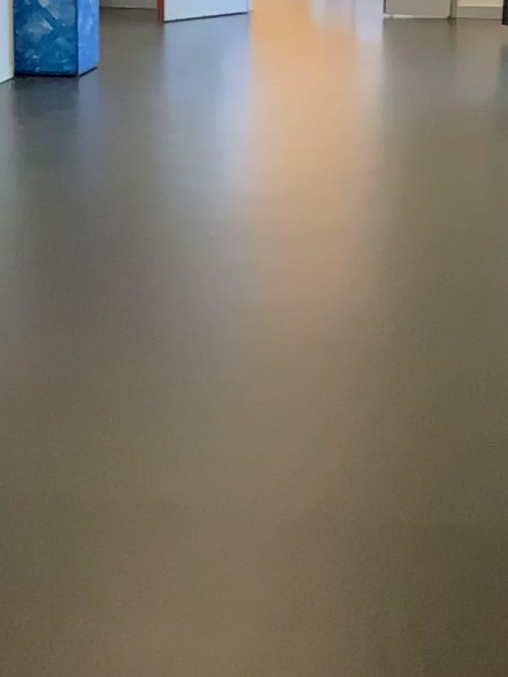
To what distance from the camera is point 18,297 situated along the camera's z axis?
2.64m

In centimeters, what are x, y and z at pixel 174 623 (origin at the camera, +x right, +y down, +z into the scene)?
(-9, 31, 152)

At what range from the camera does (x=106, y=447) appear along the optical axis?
1968 mm

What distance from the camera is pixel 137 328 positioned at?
248cm

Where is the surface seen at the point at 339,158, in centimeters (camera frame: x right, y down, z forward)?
(25, -53, 389)

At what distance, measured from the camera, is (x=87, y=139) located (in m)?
4.19

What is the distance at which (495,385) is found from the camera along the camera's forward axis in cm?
224

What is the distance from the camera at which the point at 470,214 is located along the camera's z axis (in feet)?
10.8

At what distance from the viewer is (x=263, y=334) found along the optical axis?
8.06 ft

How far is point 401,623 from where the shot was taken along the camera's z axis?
1529mm

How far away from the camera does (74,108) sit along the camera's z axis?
474cm

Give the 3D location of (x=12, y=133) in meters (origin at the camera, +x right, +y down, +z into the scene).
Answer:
(-0.79, -0.66, 4.30)
